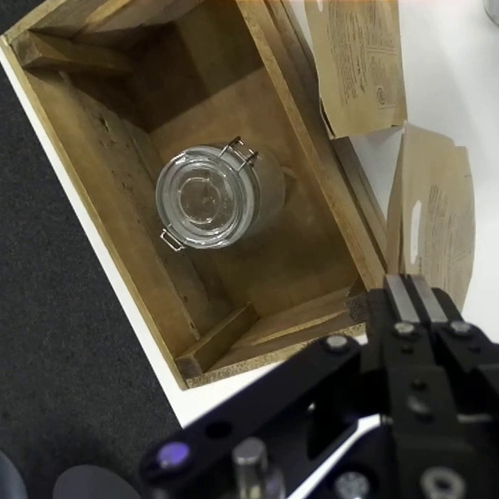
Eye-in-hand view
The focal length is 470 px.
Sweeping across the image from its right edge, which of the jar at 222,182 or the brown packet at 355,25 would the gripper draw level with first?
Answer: The brown packet.
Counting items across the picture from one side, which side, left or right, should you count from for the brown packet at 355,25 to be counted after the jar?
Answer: Left.
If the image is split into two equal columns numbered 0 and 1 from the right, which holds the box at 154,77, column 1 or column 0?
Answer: Column 1.
